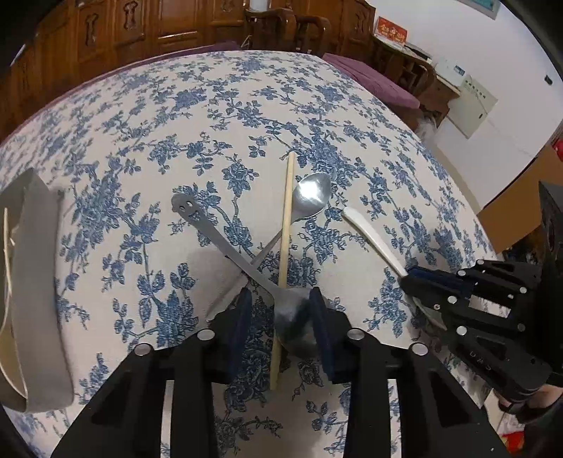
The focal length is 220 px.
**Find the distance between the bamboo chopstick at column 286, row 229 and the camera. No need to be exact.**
about 0.16 m

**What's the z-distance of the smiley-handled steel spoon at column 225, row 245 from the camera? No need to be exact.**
about 0.15 m

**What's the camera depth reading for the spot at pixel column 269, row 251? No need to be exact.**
about 0.15 m

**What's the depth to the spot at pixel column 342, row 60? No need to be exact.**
about 0.80 m

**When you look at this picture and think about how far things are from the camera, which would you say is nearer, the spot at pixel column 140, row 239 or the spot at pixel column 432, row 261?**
the spot at pixel column 140, row 239

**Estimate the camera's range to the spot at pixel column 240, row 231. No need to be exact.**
about 0.16 m

